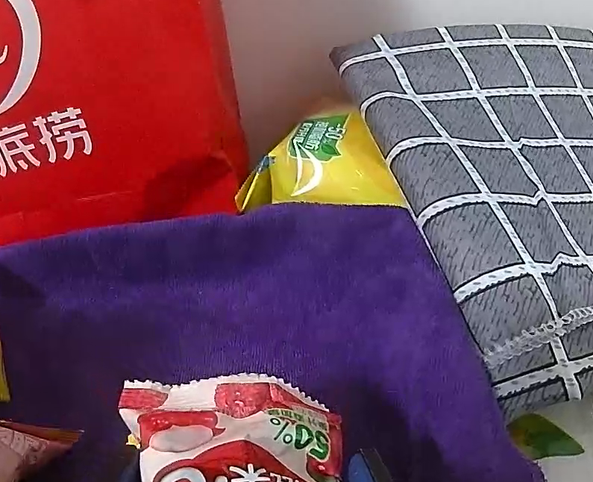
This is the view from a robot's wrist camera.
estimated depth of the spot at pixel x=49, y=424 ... 17 centimetres.
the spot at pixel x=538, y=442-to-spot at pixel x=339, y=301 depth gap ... 5 centimetres.
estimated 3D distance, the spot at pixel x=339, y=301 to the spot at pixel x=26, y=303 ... 17 centimetres.
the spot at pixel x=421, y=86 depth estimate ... 25 centimetres.
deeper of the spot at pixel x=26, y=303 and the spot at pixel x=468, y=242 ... The spot at pixel x=26, y=303.
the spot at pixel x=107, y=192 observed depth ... 23 centimetres.
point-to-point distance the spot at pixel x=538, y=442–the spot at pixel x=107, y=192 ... 23 centimetres.
